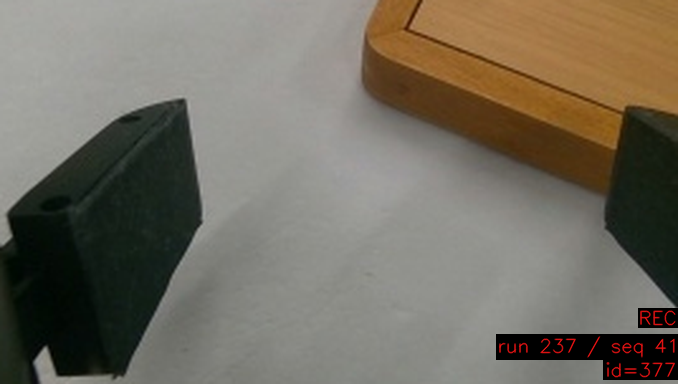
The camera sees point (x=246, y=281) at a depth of 118 mm.
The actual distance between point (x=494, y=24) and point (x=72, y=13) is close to 108 mm.
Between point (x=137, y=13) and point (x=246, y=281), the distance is 77 mm.
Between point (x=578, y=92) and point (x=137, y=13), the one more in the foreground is point (x=578, y=92).
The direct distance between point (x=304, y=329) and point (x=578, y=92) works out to 79 mm.
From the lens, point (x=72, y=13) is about 143 mm away.
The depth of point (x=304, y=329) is 115 mm.
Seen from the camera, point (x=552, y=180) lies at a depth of 127 mm.
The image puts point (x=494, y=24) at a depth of 127 mm.
